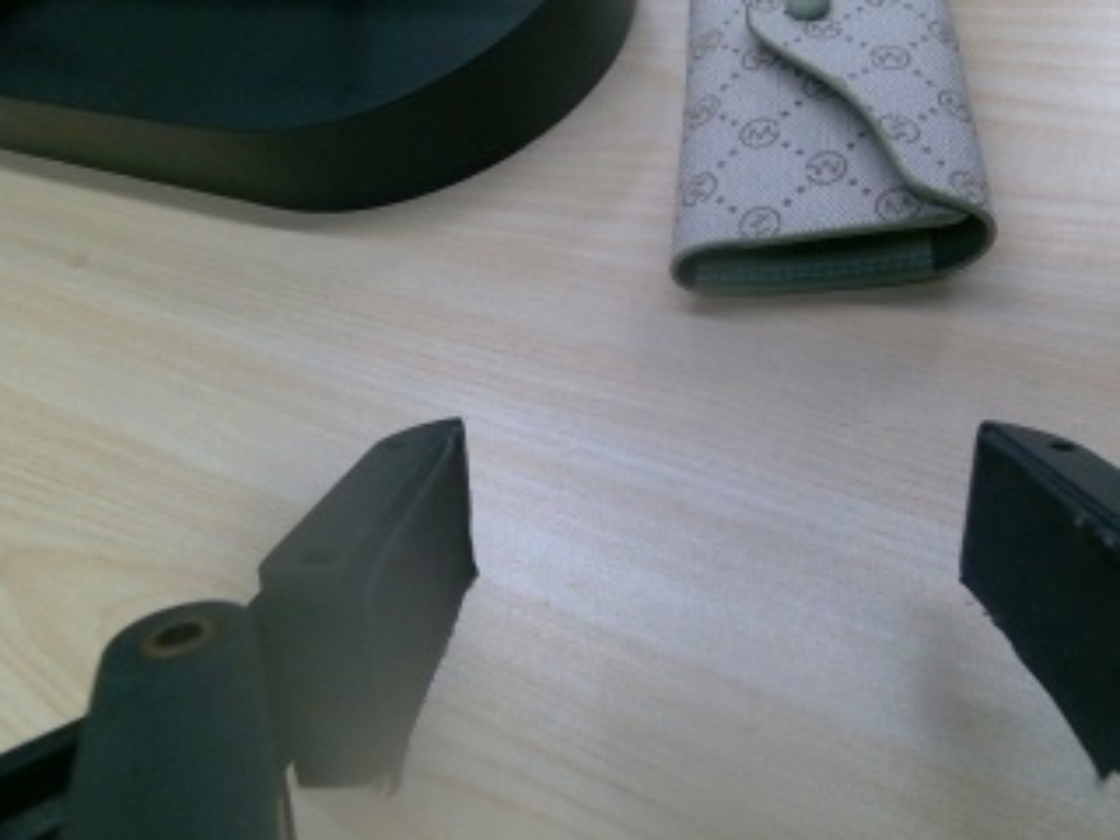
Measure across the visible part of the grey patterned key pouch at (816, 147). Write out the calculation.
Actual span ~ 6.3 cm
Opposite edges: (680, 147), (978, 147)
Span in pixels = 978 - 680 = 298 px
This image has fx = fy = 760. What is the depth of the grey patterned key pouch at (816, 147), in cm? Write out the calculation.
Depth = focal length * actual span / span in pixels = 760 * 6.3 / 298 = 16.1 cm
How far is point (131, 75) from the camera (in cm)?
27.8
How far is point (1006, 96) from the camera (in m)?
0.18
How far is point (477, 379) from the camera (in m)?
0.17
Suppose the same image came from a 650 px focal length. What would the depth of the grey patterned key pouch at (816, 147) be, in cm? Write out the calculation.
Depth = focal length * actual span / span in pixels = 650 * 6.3 / 298 = 13.7 cm
